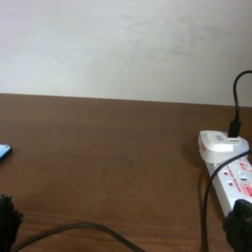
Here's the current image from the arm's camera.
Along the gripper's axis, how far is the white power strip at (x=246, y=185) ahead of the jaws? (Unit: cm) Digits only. 17.9
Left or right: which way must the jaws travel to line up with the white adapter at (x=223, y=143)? right
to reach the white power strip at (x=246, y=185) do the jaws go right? Yes
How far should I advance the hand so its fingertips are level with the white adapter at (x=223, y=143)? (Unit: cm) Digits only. 23.2
